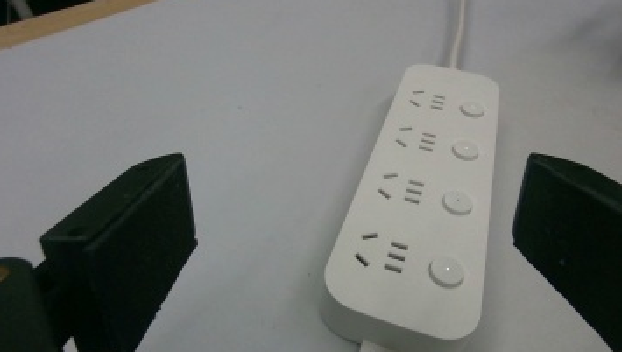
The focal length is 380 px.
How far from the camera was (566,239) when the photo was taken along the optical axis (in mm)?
78

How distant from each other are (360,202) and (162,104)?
19.6 cm

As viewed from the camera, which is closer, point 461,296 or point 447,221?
point 461,296

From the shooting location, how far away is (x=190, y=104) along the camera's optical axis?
0.308m

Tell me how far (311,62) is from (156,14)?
19.8cm

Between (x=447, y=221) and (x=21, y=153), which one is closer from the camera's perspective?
(x=447, y=221)

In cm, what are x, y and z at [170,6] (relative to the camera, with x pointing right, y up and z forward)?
(-15.8, 19.2, 44.2)

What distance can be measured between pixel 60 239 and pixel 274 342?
0.436 feet

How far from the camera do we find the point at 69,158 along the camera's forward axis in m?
0.266

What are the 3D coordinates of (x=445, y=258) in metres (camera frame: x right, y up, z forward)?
(0.061, -0.037, 0.168)

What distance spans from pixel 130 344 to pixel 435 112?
8.70 inches

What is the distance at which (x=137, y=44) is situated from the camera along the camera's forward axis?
0.378 metres

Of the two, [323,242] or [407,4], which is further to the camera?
[407,4]

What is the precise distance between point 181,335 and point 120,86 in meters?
0.232

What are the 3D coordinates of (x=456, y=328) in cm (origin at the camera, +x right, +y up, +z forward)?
(5.8, -6.1, 14.7)

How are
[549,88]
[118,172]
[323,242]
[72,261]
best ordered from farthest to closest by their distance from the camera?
[549,88], [118,172], [323,242], [72,261]

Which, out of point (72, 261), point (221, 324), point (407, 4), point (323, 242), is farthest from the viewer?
point (407, 4)

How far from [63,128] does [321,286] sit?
0.753ft

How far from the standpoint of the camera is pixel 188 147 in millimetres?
271

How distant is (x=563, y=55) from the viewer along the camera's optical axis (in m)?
0.357

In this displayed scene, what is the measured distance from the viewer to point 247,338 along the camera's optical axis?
0.580 feet

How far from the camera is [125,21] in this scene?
16.28 inches

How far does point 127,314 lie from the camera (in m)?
0.071
